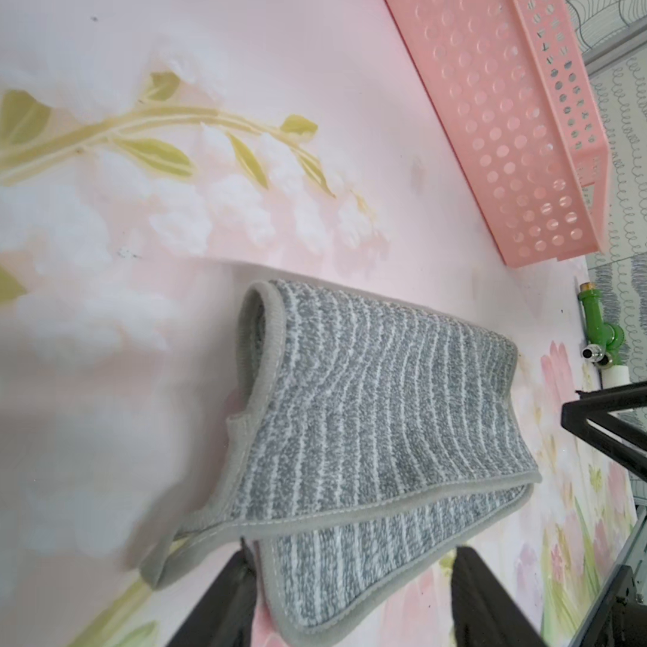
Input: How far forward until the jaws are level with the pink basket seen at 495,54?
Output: About 29.9 centimetres
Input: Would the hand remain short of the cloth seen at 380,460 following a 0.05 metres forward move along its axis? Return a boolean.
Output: True
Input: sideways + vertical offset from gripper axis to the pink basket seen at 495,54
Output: 10.5 centimetres right and 13.2 centimetres up
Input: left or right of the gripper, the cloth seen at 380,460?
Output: Right
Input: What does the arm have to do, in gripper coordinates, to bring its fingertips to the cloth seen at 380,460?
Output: 1.2 centimetres right, 4.6 centimetres down and 8.6 centimetres forward
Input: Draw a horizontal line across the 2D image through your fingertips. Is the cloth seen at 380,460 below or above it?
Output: Above
